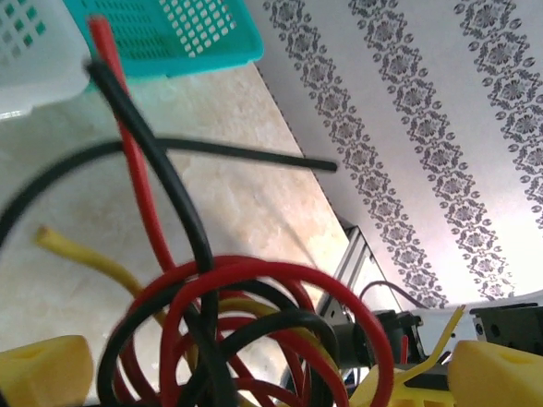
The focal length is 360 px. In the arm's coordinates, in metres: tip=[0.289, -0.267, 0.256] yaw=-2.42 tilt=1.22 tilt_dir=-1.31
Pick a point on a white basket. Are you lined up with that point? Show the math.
White basket: at (31, 45)
Spot straight below the gripper: left of the picture
Gap right in the picture: about -0.066 m (measured parallel to the ground, though from here the point appears right of the landing spot)
Gap up in the picture: about 0.208 m
Picture right, in the arm's axes = (cos(yaw), sin(yaw)) = (cos(-2.42), sin(-2.42)) = (-0.751, -0.661)
Picture up, in the arm's axes = (-sin(yaw), cos(yaw)) = (0.661, -0.751)
Move = gap right * picture right + gap up * picture up = -0.066 * (-0.751, -0.661) + 0.208 * (0.661, -0.751) = (0.187, -0.113) m
Target = tip + move = (0.289, -0.267) + (0.187, -0.113) = (0.476, -0.380) m
Distance to move = sqrt(0.187^2 + (-0.113)^2) = 0.218 m
Lined up (within 0.02 m)? 0.218 >= 0.02, so no
